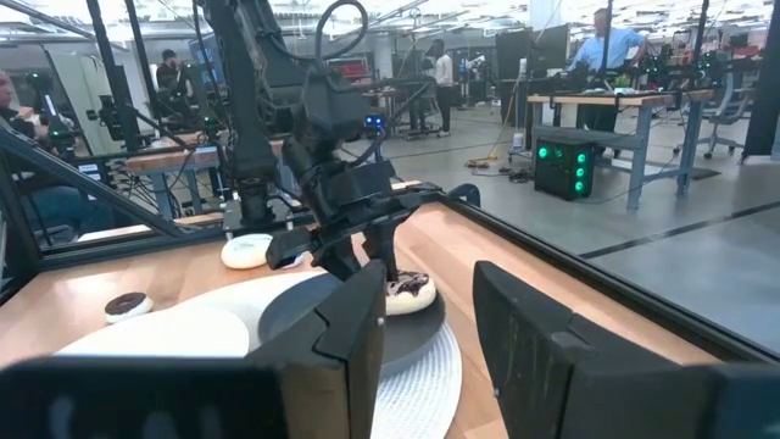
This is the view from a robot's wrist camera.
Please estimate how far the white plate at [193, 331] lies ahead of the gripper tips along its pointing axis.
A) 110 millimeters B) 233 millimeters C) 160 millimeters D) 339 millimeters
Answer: B
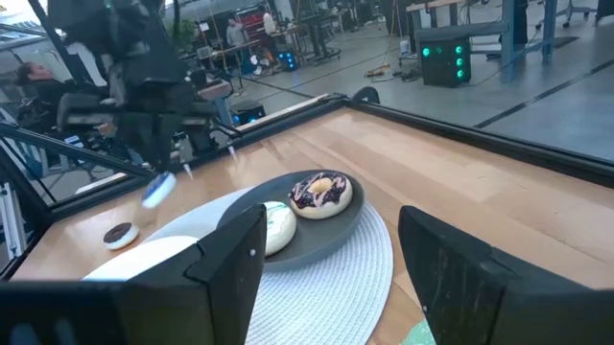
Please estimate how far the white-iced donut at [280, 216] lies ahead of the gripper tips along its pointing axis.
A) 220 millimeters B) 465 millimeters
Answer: A
